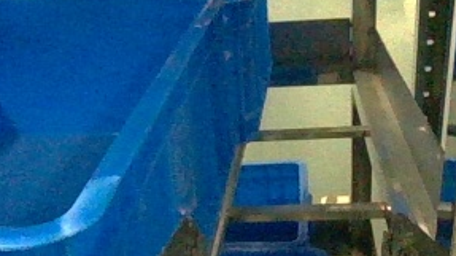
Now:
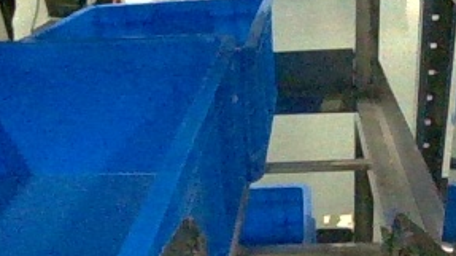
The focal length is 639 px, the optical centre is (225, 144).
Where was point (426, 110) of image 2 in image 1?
[425, 81]
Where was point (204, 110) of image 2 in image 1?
[192, 48]
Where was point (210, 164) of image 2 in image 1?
[200, 107]
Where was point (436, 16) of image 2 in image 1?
out of view
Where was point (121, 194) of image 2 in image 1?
hidden
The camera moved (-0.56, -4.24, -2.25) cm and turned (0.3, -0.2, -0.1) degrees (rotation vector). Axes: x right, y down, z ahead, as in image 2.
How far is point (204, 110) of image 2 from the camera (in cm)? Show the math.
Same point in image 1: (192, 48)
Lens distortion: small
With the camera's turn undone = (192, 48) rotated by (-0.3, 0.2, 0.1) degrees = (194, 51)
Parallax in y = 51 - 110 = -59 px
Pixels from centre = 51 - 144 = -93 px
Depth = (focal length × move down - pixels from centre × move ahead) / parallax = (639 × (-4.24) - (-93) × (-2.25)) / (-59) = (-2709.36 - 209.25) / (-59) = -2918.61 / (-59) = 49.5 cm
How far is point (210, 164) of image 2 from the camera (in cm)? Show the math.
Same point in image 1: (200, 107)
Lens distortion: small
With the camera's turn undone = (200, 107) rotated by (-0.3, 0.2, 0.1) degrees = (202, 110)
Parallax in y = 110 - 164 = -54 px
Pixels from centre = 110 - 144 = -34 px
Depth = (focal length × move down - pixels from centre × move ahead) / parallax = (639 × (-4.24) - (-34) × (-2.25)) / (-54) = (-2709.36 - 76.5) / (-54) = -2785.86 / (-54) = 51.6 cm
